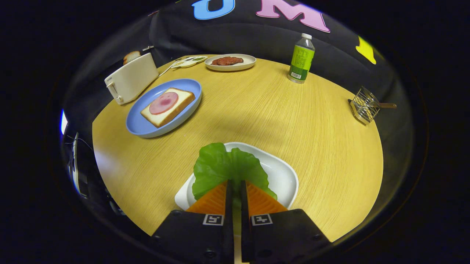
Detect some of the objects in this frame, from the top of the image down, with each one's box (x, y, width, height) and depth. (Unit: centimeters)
white plate: [205, 54, 51, 17]; 40.4 cm
brown cooked meat: [211, 56, 32, 10]; 37.2 cm
white plate: [170, 56, 37, 12]; 42.8 cm
blue plate: [126, 79, 76, 59]; 21.2 cm
bread slice: [140, 87, 55, 41]; 22.8 cm
pink ham slice: [149, 92, 29, 22]; 21.9 cm
white plate: [175, 142, 124, 68]; 15.9 cm

